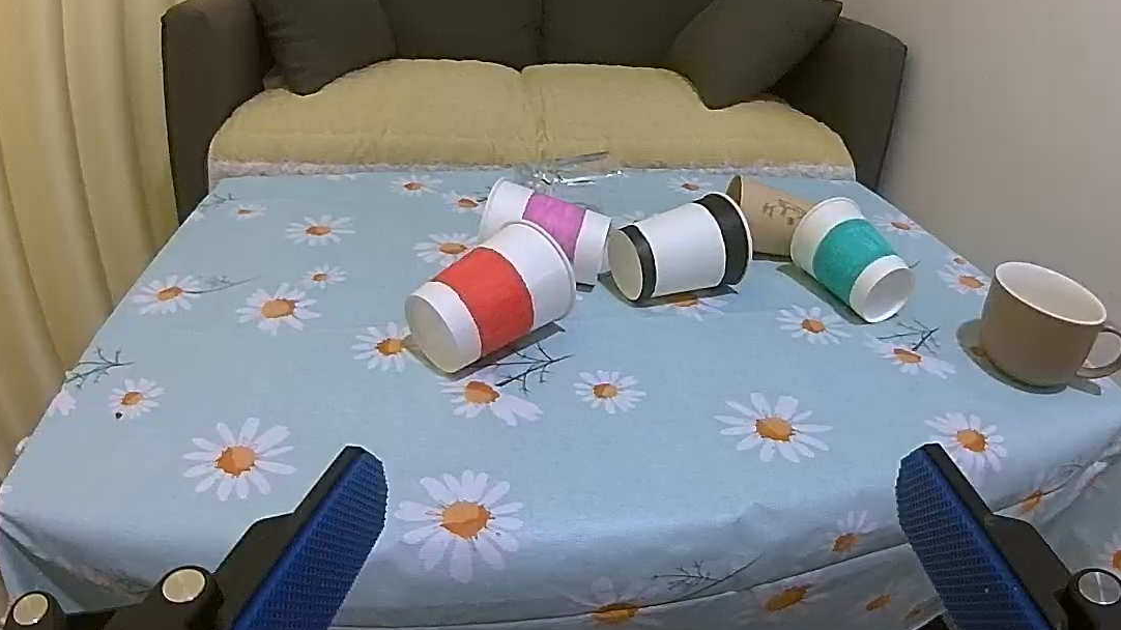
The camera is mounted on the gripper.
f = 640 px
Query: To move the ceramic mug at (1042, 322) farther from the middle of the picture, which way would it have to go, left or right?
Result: right
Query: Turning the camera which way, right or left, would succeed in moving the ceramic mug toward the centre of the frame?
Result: right
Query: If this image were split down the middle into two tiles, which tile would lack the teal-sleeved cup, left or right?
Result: left
